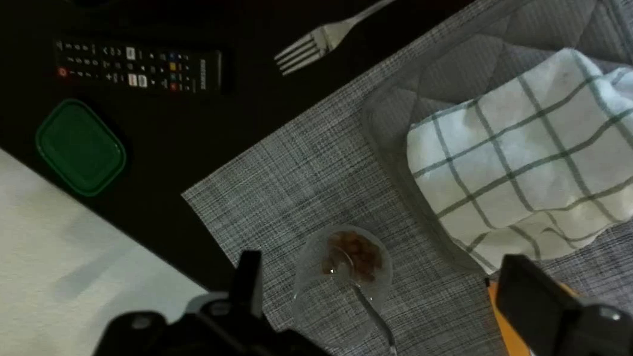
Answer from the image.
Operator: Is the grey pot holder at pixel 524,29 closer to the image's right edge than to its left edge?
Robot: yes
Operator: Which edge of the photo, right or left, is the green lid nearer to?
Robot: left
